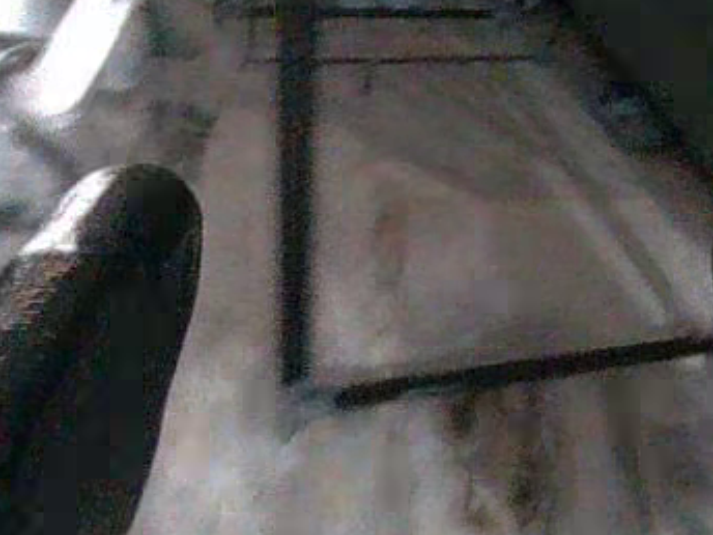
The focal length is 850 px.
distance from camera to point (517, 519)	89 centimeters
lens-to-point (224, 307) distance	101 centimeters
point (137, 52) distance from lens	107 centimeters
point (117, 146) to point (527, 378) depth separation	19 centimeters
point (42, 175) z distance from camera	109 centimeters
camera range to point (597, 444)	96 centimeters
